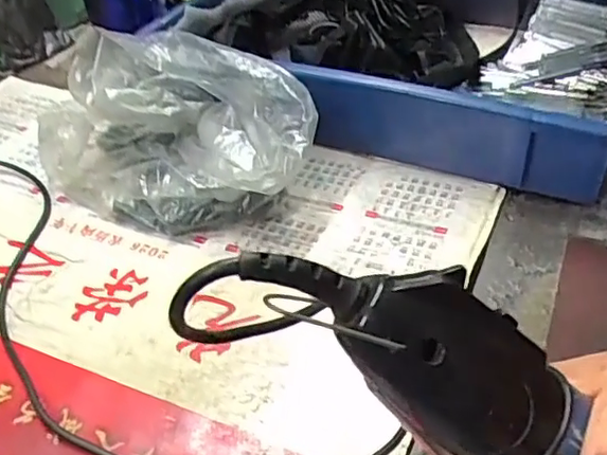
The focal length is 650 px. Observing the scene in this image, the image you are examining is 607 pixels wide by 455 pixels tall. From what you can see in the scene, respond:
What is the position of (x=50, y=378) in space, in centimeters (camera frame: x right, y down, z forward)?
(-15.4, 9.2, 39.2)

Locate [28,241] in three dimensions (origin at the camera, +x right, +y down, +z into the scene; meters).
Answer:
(-0.208, 0.011, 0.488)

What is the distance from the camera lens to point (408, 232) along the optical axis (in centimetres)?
47.1

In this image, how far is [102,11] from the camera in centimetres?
67.7

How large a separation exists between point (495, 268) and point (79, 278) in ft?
0.947

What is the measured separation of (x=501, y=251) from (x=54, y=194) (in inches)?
13.98

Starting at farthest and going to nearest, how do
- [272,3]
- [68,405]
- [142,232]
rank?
1. [272,3]
2. [142,232]
3. [68,405]

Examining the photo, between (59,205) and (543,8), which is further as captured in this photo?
(543,8)

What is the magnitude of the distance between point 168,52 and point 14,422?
297 millimetres

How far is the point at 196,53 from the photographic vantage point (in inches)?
20.28

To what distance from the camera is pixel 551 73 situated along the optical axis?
1.893ft

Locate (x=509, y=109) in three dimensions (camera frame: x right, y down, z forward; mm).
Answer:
(142, -82, 448)

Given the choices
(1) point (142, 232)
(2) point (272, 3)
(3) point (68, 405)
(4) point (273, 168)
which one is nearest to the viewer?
(3) point (68, 405)

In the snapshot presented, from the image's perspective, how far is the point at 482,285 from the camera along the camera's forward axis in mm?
428

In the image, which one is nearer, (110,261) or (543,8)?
(110,261)

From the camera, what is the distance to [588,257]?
44.2 centimetres

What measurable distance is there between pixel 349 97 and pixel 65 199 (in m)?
0.245

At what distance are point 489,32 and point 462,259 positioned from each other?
33.5cm

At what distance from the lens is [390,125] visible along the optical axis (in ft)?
1.673

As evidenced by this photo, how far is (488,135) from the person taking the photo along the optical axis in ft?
1.548

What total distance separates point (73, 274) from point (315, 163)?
211 millimetres

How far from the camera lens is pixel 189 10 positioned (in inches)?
24.68

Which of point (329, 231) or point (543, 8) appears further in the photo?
point (543, 8)
